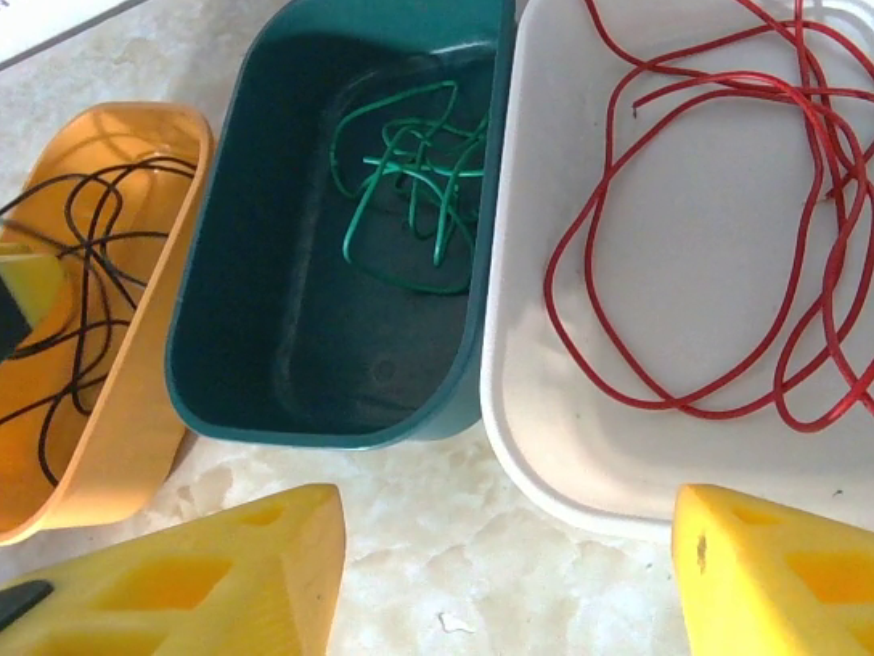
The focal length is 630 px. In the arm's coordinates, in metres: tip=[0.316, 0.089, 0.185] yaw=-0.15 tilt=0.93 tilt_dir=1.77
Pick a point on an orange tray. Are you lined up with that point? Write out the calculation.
Orange tray: pixel (110, 459)
Where the gripper would land, going straight down: (659, 531)
Offset right in the image ≈ -0.268 m
Offset up in the image ≈ 0.035 m
Image right, in the arm's axes = (cos(yaw), sin(yaw)) = (cos(-0.15), sin(-0.15)) = (0.989, -0.149)
Image up, in the arm's axes = (-sin(yaw), cos(yaw)) = (0.149, 0.989)
Move = offset right × image right + offset up × image up = -0.268 × (0.989, -0.149) + 0.035 × (0.149, 0.989) = (-0.260, 0.075) m
Goal = tip + move = (0.316, 0.089) + (-0.260, 0.075) = (0.056, 0.164) m
Length of the move = √((-0.260)² + 0.075²) = 0.271 m
Lined up (within 0.02 m)? 0.271 ≥ 0.02, so no
